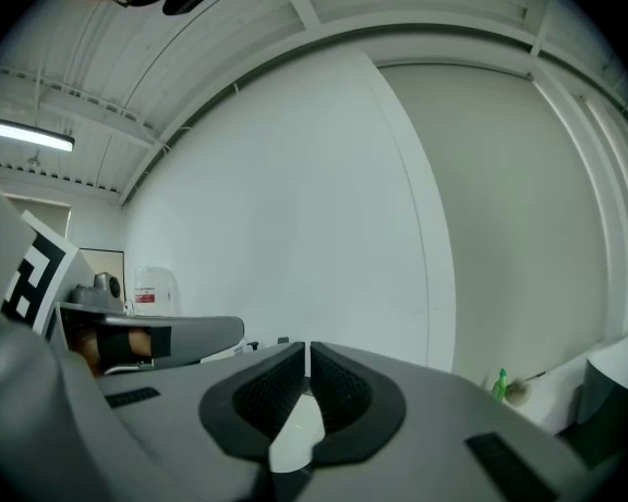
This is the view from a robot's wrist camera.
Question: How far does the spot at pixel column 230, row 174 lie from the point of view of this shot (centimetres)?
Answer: 83.8 centimetres.

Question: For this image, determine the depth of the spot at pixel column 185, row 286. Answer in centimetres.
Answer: 90.4 centimetres.

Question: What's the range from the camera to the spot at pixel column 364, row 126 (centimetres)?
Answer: 59.0 centimetres.

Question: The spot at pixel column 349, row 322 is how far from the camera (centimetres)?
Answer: 53.5 centimetres.

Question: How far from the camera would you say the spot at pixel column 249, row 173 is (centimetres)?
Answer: 78.1 centimetres.

